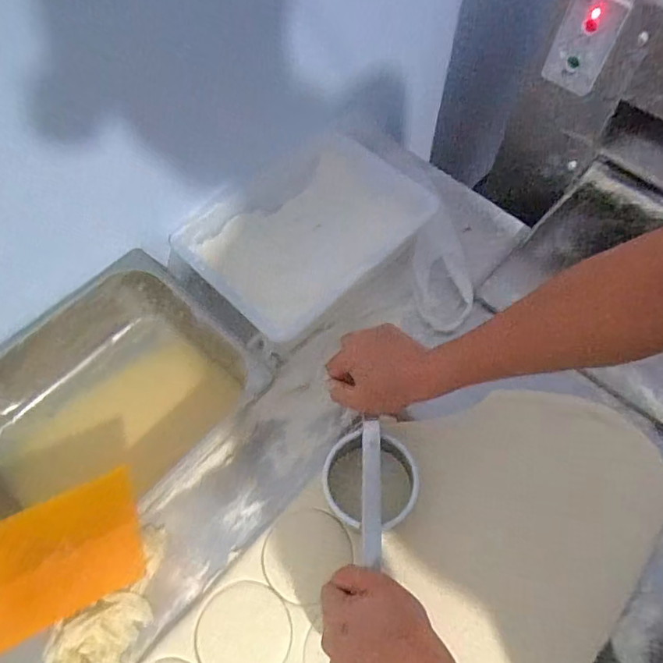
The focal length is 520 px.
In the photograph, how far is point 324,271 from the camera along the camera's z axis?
74.1 centimetres

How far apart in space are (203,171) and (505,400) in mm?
528

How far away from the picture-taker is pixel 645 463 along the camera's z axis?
644mm

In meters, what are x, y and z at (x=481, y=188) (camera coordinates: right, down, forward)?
(0.276, -0.263, 0.946)

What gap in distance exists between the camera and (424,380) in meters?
0.535

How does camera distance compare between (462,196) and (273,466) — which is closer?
(273,466)

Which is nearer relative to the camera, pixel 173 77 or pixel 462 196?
pixel 173 77

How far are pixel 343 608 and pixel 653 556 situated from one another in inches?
15.28

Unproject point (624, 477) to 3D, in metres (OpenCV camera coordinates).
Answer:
(0.366, 0.183, 0.643)

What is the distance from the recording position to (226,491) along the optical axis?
62.6 cm

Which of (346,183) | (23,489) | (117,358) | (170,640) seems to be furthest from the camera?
(346,183)

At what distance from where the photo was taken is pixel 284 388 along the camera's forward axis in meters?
0.673

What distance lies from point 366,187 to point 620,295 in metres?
0.435

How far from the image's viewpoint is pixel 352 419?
0.665m

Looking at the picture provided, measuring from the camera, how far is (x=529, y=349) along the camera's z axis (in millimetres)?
481

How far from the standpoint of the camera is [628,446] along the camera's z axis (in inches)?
25.62

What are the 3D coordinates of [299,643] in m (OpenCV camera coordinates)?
(-0.033, 0.331, 0.546)

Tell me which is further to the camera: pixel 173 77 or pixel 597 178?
pixel 597 178

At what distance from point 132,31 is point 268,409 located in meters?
0.481

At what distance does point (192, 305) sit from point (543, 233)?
0.548m

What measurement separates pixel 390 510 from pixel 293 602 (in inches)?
5.72

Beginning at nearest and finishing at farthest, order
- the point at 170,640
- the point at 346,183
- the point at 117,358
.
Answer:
the point at 170,640 → the point at 117,358 → the point at 346,183

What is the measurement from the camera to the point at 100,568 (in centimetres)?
49.6
